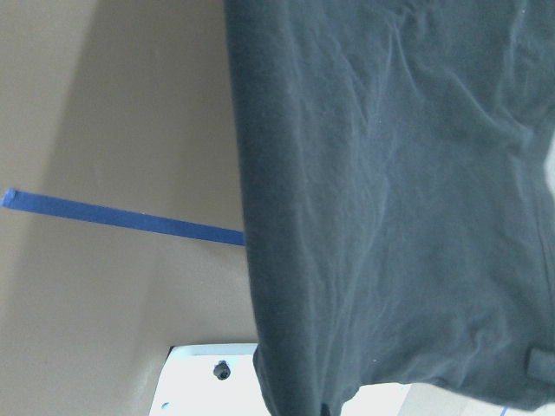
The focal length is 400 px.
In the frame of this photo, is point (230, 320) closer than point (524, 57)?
Yes

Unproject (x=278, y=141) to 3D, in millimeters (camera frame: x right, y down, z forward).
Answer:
(0, -34, 198)

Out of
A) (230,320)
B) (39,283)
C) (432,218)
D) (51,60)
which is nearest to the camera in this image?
(51,60)

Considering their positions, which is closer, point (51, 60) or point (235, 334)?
point (51, 60)

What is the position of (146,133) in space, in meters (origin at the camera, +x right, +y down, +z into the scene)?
(-0.072, -0.042, 0.221)

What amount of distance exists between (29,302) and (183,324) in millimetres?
90

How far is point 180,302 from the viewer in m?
0.259

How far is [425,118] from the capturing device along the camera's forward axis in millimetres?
293

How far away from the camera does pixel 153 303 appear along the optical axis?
25.1 cm

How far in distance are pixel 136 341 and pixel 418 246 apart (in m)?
0.208

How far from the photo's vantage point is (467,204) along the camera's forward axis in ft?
1.080

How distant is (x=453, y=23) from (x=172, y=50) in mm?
201

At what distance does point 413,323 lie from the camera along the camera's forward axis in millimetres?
300

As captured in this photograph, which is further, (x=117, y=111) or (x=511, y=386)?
(x=511, y=386)

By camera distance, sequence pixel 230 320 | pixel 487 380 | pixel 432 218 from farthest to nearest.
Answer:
pixel 487 380
pixel 432 218
pixel 230 320

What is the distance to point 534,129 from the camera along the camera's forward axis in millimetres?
351

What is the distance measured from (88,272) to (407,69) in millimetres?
240

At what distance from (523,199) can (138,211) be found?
319 mm

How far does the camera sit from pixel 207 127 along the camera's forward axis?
23.3 cm

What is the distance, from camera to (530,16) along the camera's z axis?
1.067 feet

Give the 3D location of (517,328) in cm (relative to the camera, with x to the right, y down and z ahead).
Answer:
(20.7, 10.2, 34.8)

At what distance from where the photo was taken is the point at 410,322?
299 millimetres

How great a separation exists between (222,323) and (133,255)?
8.0 centimetres
